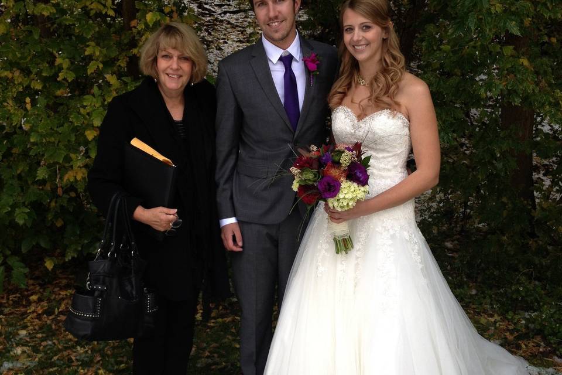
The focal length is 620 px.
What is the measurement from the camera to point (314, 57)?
10.9 feet

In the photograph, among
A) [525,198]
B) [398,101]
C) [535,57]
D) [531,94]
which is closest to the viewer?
[398,101]

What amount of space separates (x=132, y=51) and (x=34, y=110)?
909 millimetres

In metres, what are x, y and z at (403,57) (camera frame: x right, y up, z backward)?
(0.65, 0.69, -3.27)

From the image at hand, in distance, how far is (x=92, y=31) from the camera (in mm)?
4688

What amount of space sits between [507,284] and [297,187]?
3589mm

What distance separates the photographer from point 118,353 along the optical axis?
4.74 metres

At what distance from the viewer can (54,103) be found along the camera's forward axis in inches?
201

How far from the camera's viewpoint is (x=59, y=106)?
503 cm

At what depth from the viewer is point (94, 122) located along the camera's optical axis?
15.1 ft

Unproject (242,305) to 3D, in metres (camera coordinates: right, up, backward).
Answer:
(-0.22, -0.69, -3.60)

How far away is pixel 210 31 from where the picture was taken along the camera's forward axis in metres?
9.57

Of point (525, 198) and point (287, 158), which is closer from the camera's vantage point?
point (287, 158)

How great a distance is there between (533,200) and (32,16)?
5044 millimetres

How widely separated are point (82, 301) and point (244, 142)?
1205 millimetres

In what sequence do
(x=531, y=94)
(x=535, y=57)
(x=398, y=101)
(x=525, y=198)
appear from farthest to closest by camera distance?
1. (x=525, y=198)
2. (x=535, y=57)
3. (x=531, y=94)
4. (x=398, y=101)

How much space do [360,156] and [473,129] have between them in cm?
229

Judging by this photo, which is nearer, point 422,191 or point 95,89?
point 422,191

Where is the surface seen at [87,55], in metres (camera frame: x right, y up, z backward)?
(-1.59, 1.08, -5.06)

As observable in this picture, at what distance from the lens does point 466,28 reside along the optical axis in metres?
3.43

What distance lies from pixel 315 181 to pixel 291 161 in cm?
49

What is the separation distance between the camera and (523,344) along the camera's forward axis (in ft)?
15.7

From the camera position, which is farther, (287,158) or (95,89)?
(95,89)
